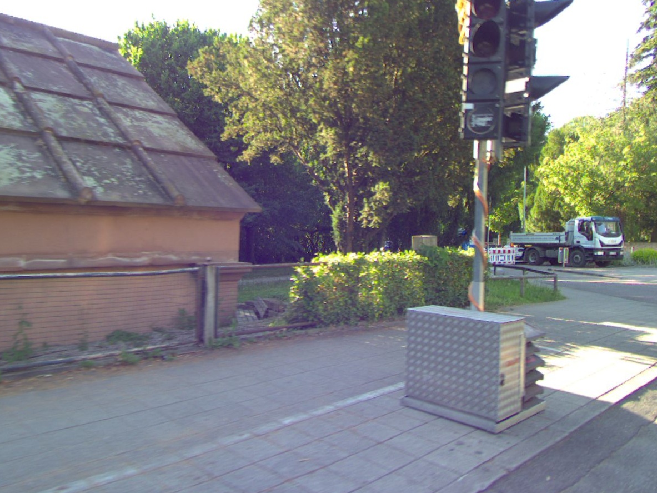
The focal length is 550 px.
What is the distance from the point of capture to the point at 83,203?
6138 mm

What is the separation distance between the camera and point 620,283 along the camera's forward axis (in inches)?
789

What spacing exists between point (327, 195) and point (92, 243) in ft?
17.8

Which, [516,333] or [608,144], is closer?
[516,333]

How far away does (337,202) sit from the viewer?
10732 mm

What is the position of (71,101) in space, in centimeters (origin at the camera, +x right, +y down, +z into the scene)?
(-380, -206, 772)

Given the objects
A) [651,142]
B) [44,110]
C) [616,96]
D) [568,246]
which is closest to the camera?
[44,110]

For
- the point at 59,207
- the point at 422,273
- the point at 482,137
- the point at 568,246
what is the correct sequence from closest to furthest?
1. the point at 482,137
2. the point at 59,207
3. the point at 422,273
4. the point at 568,246

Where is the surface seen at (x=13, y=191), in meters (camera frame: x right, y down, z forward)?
(-3.25, -0.55, 5.31)

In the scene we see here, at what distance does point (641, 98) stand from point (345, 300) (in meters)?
49.2

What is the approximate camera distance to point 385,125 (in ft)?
27.7

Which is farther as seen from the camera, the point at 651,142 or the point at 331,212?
the point at 651,142

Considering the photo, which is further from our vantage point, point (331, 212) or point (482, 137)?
point (331, 212)

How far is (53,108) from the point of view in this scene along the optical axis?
7258 mm

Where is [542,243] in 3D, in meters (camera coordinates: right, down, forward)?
(13.18, -0.23, 36.64)

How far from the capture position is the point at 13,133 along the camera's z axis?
6.23 metres

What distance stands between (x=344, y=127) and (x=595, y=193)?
42520 millimetres

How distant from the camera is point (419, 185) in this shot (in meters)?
9.60

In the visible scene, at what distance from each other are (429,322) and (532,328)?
4.86 ft

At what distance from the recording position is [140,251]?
6827mm

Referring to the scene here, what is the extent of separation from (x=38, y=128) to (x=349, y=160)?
204 inches

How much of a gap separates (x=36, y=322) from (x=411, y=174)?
6.46 m

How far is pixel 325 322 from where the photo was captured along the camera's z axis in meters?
7.66
